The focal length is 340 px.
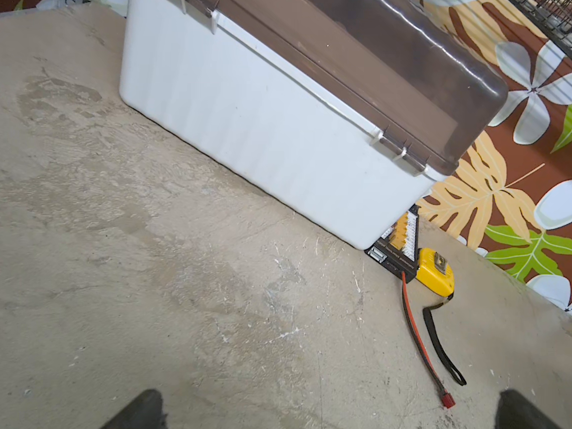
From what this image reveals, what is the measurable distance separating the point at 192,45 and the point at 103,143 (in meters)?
0.114

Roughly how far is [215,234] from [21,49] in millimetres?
248

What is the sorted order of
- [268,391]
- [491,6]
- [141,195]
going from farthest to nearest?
[491,6] > [141,195] > [268,391]

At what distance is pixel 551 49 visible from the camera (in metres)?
0.406

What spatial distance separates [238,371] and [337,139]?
201 mm

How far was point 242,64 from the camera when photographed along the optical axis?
0.302m

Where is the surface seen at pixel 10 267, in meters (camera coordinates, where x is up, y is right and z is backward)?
(-0.031, -0.165, -0.229)

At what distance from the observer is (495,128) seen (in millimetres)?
476

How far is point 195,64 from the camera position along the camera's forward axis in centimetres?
31.6

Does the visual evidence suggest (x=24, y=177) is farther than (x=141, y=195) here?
No

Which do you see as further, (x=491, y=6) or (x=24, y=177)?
(x=491, y=6)

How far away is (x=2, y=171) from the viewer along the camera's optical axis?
269mm

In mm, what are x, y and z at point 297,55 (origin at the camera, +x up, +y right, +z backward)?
(125, 11, -286)

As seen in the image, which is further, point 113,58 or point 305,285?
point 113,58

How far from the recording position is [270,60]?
28.9 centimetres

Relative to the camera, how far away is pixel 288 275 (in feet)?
1.066

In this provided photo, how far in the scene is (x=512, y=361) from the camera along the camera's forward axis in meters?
0.402

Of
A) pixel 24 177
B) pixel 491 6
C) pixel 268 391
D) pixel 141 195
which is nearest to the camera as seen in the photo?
pixel 268 391

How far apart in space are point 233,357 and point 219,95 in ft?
0.706

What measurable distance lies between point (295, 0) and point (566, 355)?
0.607 m

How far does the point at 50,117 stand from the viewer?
31.9cm

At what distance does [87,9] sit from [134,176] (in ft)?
0.882

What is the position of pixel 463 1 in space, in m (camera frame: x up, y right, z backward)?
(0.254, 0.227, -0.407)
